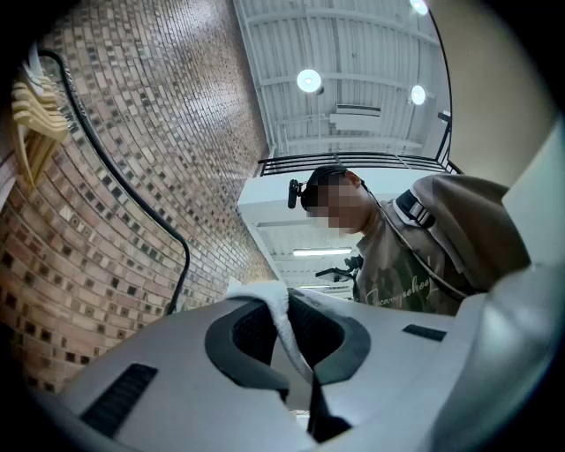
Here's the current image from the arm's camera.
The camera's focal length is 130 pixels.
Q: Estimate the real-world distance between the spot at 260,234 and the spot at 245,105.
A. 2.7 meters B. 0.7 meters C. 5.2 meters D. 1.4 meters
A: A. 2.7 meters
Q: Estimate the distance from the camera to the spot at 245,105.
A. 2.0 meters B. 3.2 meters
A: A. 2.0 meters
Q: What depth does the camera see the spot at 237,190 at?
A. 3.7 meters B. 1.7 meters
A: B. 1.7 meters
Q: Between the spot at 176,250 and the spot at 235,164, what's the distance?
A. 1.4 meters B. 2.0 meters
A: A. 1.4 meters
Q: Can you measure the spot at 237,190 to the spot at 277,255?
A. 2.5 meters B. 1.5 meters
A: A. 2.5 meters
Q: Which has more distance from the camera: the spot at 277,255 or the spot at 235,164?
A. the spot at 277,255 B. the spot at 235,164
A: A. the spot at 277,255
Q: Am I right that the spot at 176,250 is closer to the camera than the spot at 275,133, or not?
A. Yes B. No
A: A. Yes
